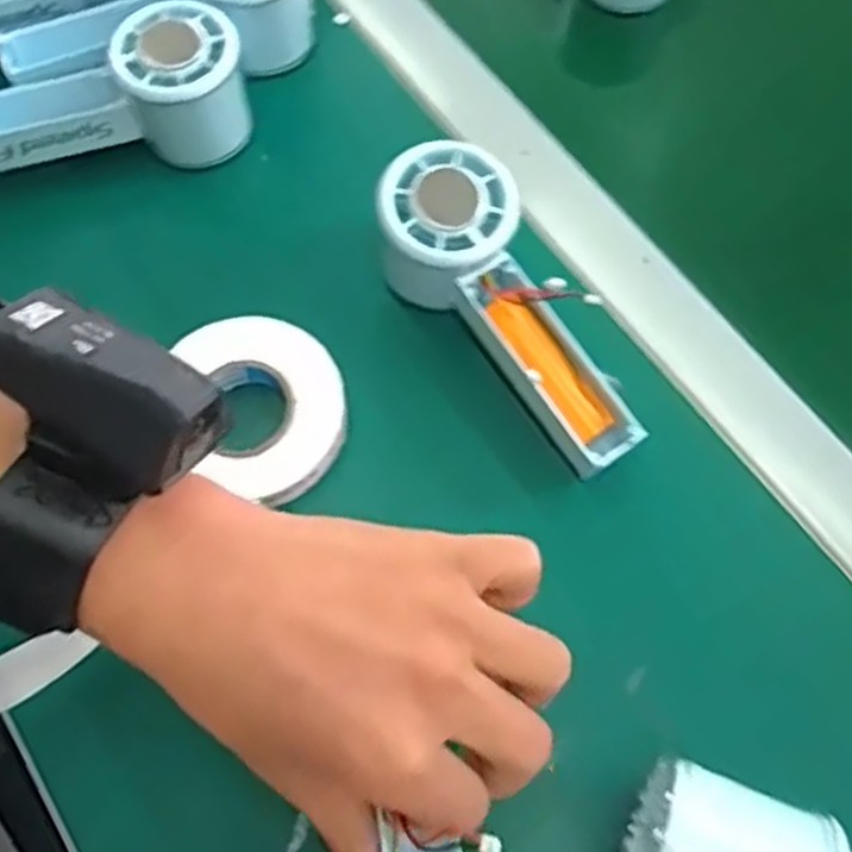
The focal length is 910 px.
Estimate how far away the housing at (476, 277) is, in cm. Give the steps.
Edge pixels: (402, 151), (595, 475)
Real span: about 16.3 cm
Span in pixels = sqrt((595 - 402)^2 + (475 - 151)^2) = 377 px
Distance = focal length * real span / span in pixels = 910 * 16.3 / 377 = 39.3 cm
